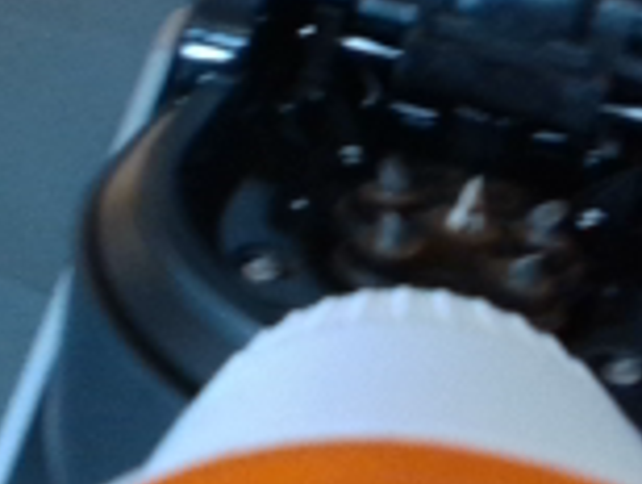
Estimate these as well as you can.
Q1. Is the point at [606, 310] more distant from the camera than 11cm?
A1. yep

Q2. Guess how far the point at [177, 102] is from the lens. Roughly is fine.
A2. 21cm.

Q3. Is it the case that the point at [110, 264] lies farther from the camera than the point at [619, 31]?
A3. nope

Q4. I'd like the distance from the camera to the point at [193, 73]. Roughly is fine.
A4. Depth: 22cm.

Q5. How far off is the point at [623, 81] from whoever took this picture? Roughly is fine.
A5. It's about 21cm away.

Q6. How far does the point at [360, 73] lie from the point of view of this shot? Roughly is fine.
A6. That's 22cm.

